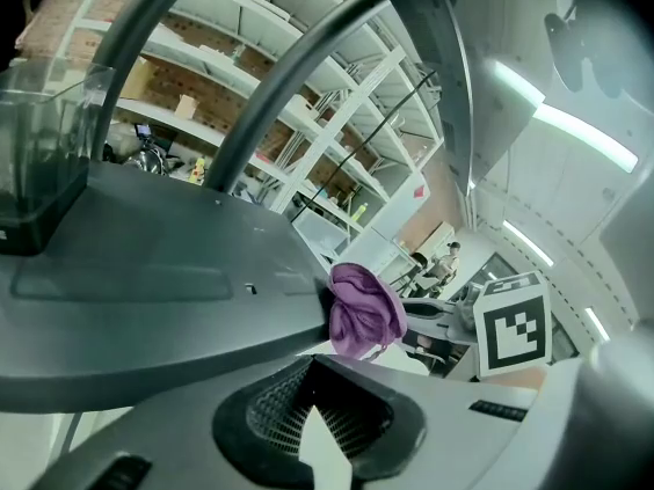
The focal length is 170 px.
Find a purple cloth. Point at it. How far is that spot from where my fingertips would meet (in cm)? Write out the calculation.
Where the fingertips would meet: pixel (320, 352), depth ≈ 11.0 cm
Purple cloth: pixel (367, 315), depth ≈ 18.2 cm
Ahead = object depth - fingertip depth = 18.2 - 11.0 = 7.2 cm
Right of the fingertips ≈ 5.6 cm
Down from the fingertips ≈ -0.5 cm
Straight-line distance = √(ahead² + right² + down²) = √(7.2² + 5.6² + (-0.5)²) = 9.1 cm
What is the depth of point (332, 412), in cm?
8.5
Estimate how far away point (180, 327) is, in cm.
8.8
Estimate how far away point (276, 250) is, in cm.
22.2
